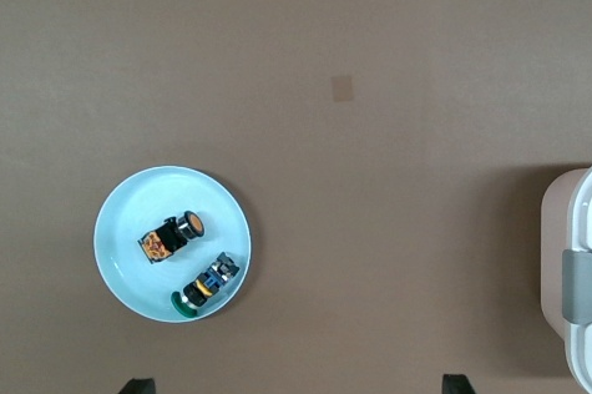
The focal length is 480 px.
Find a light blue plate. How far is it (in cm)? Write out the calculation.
Location: (156, 193)
Edges: (116, 187), (229, 300)
Span in pixels = √((229 − 116)² + (300 − 187)²) = 160 px
Physical span ≈ 18.8 cm
Distance = focal length × physical span ÷ span in pixels = 480 × 18.8 ÷ 160 = 56.4 cm
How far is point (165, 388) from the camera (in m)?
0.605
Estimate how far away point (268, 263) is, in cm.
58.4
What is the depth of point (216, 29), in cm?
55.8
